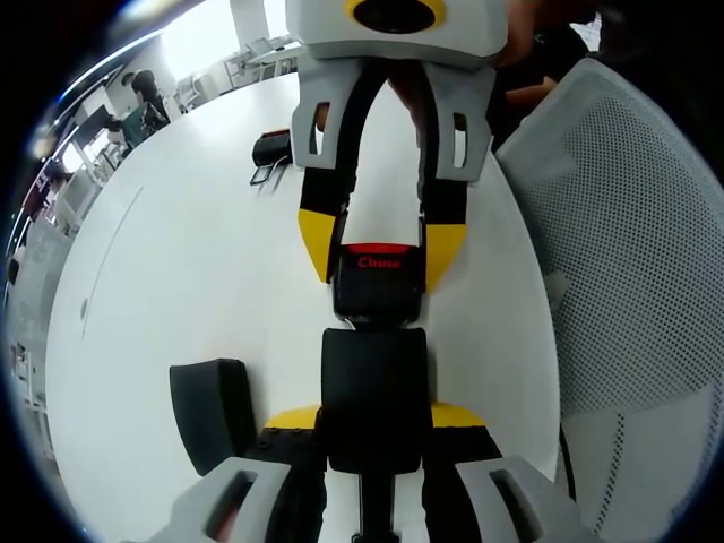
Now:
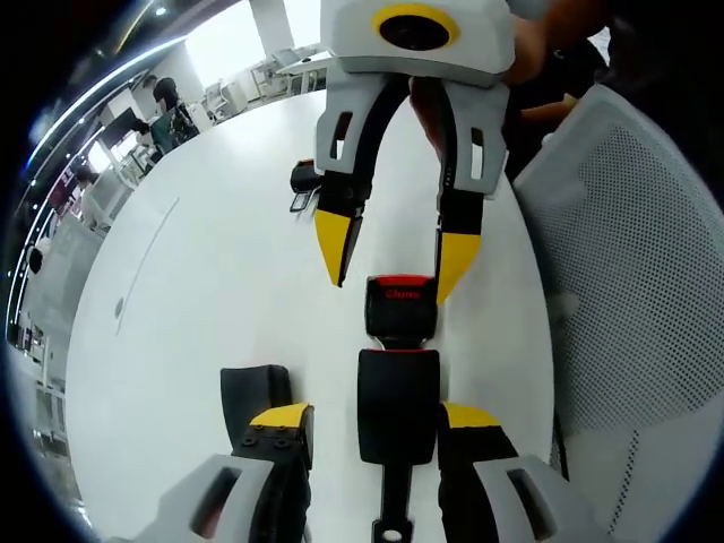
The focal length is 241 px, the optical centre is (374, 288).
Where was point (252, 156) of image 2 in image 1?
[219, 139]
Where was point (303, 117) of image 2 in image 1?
[273, 98]
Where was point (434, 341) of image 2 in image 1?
[419, 322]
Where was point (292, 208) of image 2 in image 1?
[253, 181]
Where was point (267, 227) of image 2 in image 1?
[227, 207]
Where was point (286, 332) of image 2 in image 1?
[243, 320]
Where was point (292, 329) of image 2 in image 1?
[250, 317]
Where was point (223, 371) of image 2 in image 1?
[172, 368]
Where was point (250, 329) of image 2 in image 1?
[206, 319]
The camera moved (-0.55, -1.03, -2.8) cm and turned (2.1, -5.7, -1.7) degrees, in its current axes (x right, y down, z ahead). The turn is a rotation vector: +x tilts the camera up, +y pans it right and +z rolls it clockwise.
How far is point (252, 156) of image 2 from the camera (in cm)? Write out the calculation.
Same point in image 1: (219, 139)
Lens distortion: too large to triangulate
Estimated depth ≈ 34.3 cm
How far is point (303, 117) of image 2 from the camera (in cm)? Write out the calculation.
Same point in image 1: (273, 98)
Lens distortion: too large to triangulate
Estimated depth ≈ 39.6 cm
